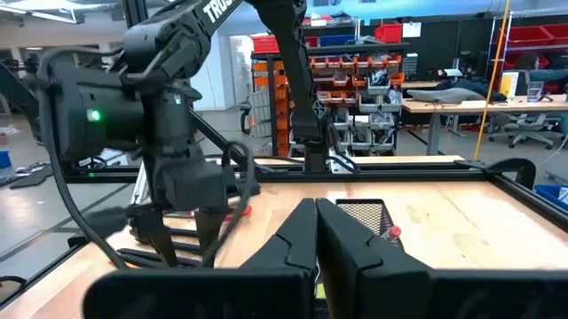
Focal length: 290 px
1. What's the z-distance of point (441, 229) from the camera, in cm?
44.0
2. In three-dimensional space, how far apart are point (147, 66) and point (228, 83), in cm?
453.8
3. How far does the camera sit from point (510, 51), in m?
3.446
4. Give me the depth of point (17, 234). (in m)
2.109
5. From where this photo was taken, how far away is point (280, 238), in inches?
2.8
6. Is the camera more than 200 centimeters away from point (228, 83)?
Yes.
